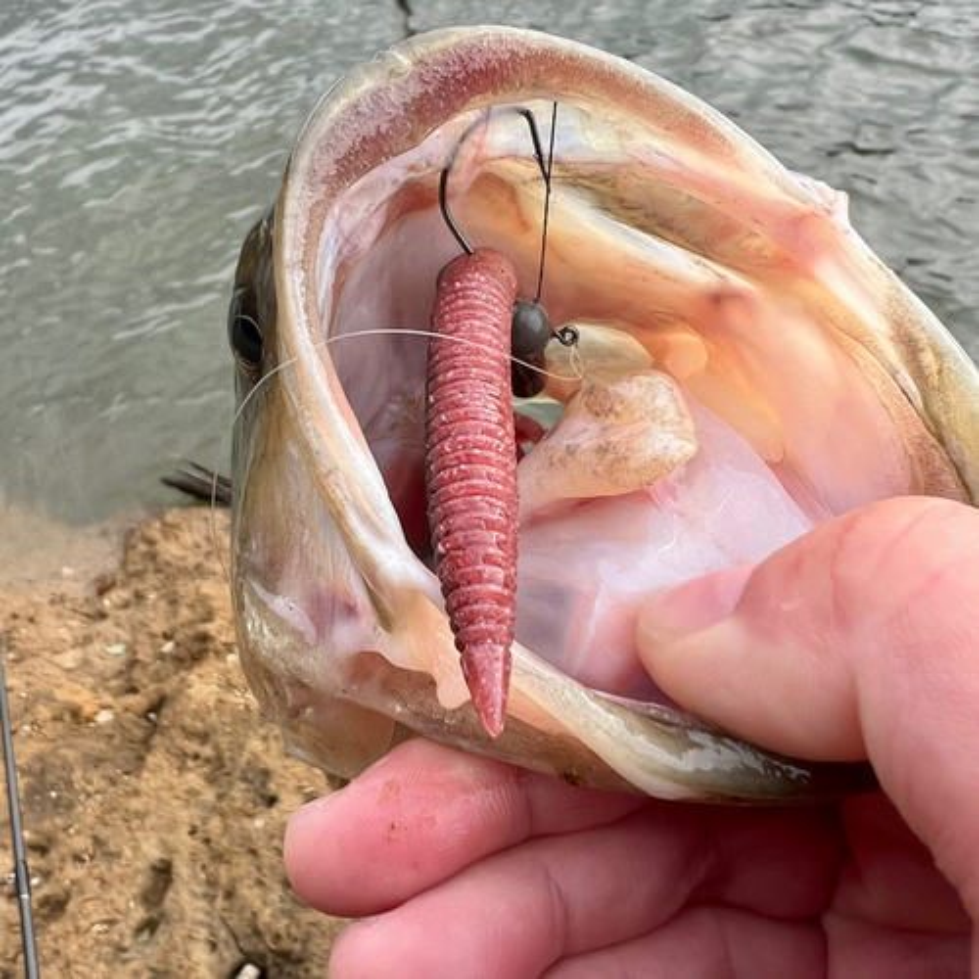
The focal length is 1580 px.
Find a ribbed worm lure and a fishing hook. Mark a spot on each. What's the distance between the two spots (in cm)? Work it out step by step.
Ribbed worm lure: at (478, 445), depth ≈ 17.2 cm
Fishing hook: at (459, 145), depth ≈ 19.0 cm
Difference in the image plane ≈ 3.6 cm
Depth difference = 19.0 − 17.2 = 1.8 cm
Straight-line distance = √(difference in the image plane² + depth difference²) = √(3.6² + 1.8²) = 4.0 cm
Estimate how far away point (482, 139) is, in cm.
19.1
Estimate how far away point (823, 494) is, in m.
0.208
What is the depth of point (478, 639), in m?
0.157
